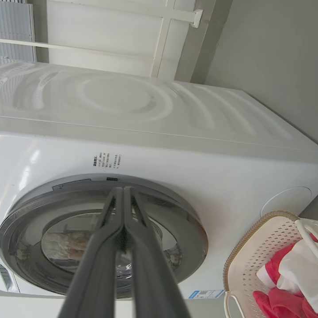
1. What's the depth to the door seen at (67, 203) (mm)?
The depth is 358 mm.
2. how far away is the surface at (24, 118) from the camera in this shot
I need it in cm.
The camera is 34.2 cm from the surface at (24, 118).
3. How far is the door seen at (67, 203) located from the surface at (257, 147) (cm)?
Just about 35.4 cm.
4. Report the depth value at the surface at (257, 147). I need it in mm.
427 mm.
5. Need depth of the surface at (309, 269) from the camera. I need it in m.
It's 0.429 m away.
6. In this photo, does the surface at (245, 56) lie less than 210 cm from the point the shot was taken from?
Yes
